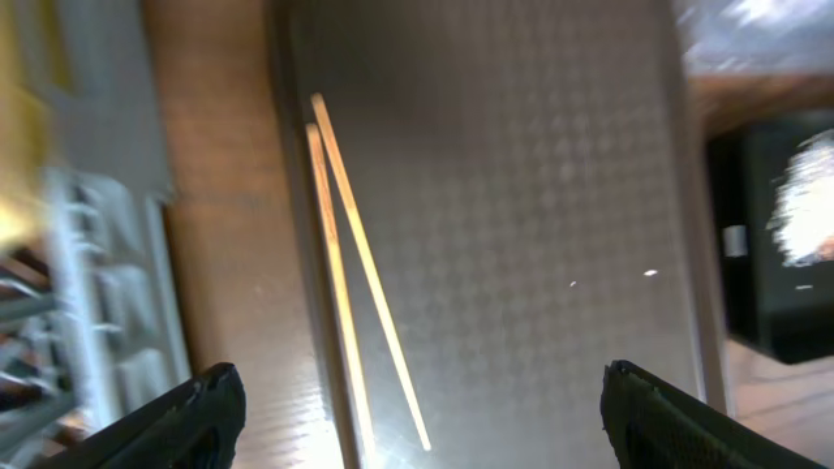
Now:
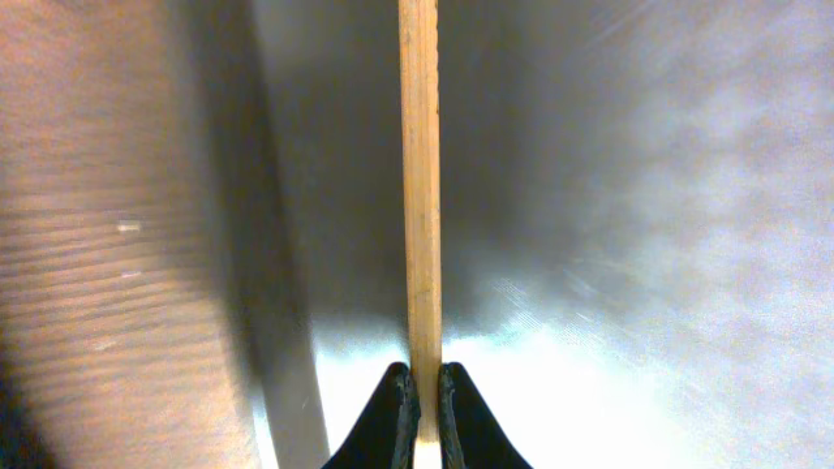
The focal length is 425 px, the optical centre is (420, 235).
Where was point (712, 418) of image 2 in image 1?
[501, 356]
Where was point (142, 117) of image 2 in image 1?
[268, 251]
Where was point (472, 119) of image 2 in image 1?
[394, 244]
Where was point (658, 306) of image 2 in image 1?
[471, 310]
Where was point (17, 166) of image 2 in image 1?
[215, 273]
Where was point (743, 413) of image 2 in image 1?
[513, 352]
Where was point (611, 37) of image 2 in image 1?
[439, 214]
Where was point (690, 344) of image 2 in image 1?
[486, 324]
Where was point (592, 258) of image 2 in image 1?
[443, 293]
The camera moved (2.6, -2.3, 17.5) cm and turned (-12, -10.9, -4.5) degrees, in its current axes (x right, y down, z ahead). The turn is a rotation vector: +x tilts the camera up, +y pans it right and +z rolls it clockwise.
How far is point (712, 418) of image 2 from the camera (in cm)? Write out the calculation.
Match in image 1: (501, 356)
Lens distortion: small
Without the rotation = (501, 356) rotated by (12, 10.9, 4.5) degrees = (578, 277)
Parallax in y = 277 − 418 = -141 px
Pixels from centre = 277 − 235 = 42 px
Depth = (focal length × move down − pixels from centre × move ahead) ÷ parallax = (425 × (-2.3) − 42 × 17.5) ÷ (-141) = (-977.5 − 735) ÷ (-141) = -1712.5 ÷ (-141) = 12.1 cm
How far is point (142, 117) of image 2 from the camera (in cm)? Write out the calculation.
Match in image 1: (268, 251)
Lens distortion: small
Without the rotation = (268, 251) rotated by (12, 10.9, 4.5) degrees = (356, 154)
Parallax in x = 356 − 142 = 214 px
Pixels from centre = 356 − 420 = -64 px
Depth = (focal length × move right − pixels from centre × move ahead) ÷ parallax = (425 × 2.6 − (-64) × 17.5) ÷ 214 = (1105 − (-1120)) ÷ 214 = 2225 ÷ 214 = 10.4 cm
